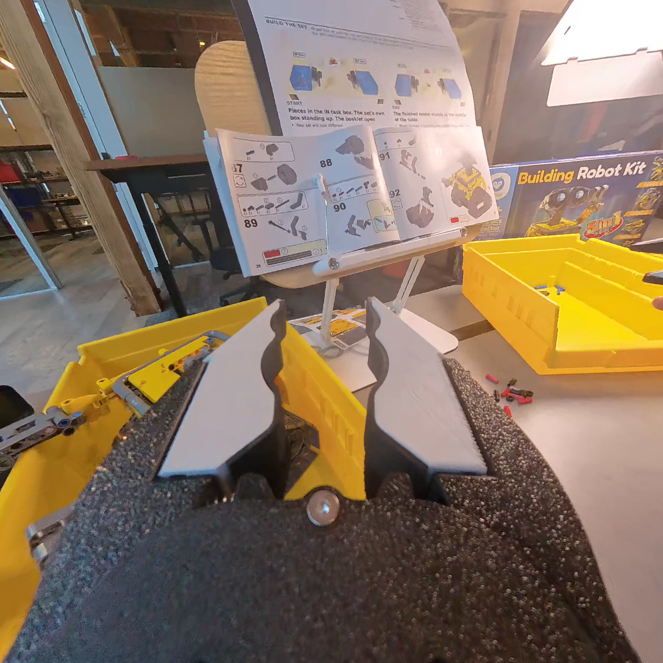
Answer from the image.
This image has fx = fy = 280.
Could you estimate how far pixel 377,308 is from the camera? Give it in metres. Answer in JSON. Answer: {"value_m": 0.13}
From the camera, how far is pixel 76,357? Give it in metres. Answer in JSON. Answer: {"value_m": 1.76}
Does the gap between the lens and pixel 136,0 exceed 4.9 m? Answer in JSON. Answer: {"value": false}
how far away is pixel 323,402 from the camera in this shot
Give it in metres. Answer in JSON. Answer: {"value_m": 0.25}
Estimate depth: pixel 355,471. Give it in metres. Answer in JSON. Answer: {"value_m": 0.22}
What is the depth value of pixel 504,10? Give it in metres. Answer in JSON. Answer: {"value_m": 3.57}
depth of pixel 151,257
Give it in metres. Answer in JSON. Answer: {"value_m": 3.22}
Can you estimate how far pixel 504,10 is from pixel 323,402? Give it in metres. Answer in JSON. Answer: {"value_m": 5.78}
